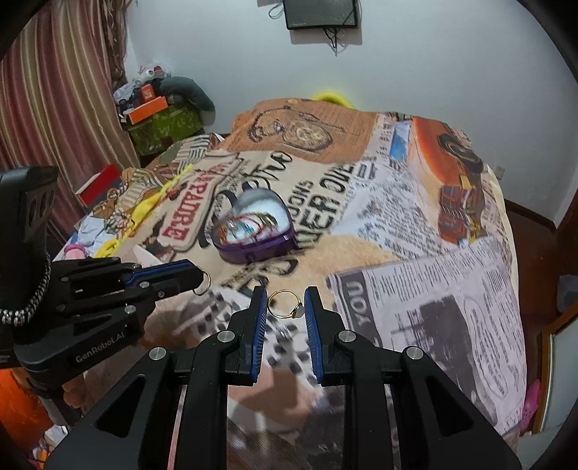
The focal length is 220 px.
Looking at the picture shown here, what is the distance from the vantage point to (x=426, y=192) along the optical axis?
0.34m

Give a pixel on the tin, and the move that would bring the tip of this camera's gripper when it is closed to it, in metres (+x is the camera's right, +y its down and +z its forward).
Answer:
[260,251], offset (-0.025, -0.022, 0.122)

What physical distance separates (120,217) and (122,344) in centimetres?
79.1

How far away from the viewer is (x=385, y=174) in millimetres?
364

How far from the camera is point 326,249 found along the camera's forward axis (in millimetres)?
230

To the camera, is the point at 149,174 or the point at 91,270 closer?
the point at 91,270

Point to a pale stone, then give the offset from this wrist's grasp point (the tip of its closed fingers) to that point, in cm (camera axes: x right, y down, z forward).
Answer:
[297,311], offset (1.3, 2.6, 5.6)

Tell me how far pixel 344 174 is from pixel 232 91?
142.9 cm

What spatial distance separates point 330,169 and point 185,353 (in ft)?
1.19

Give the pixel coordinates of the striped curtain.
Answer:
(54, 90)

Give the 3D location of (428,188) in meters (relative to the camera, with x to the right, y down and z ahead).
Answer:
(0.302, -0.104, 0.379)

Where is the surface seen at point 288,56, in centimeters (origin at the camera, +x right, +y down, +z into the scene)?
(4.1, -110.8, 102.6)

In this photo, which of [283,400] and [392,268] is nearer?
[283,400]

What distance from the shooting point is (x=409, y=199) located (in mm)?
326

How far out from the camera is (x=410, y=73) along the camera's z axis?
0.82 m

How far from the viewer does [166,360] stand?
0.204 ft

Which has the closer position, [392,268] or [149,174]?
[392,268]

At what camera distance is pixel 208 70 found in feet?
4.03

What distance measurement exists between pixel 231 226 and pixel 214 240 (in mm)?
31

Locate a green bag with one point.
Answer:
(159, 123)

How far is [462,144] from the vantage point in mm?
441
